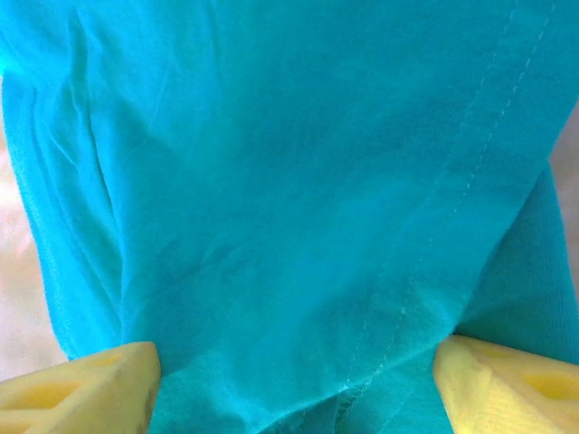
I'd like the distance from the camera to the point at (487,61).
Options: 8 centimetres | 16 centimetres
8 centimetres
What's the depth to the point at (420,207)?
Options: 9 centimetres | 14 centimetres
9 centimetres
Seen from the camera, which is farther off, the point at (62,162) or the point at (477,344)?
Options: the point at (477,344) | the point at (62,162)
the point at (62,162)
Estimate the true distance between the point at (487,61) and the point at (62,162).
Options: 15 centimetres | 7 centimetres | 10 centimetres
15 centimetres
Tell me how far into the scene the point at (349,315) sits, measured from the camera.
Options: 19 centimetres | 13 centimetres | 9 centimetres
9 centimetres
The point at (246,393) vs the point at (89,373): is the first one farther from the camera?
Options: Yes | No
Yes
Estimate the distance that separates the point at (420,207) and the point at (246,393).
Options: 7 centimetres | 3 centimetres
7 centimetres
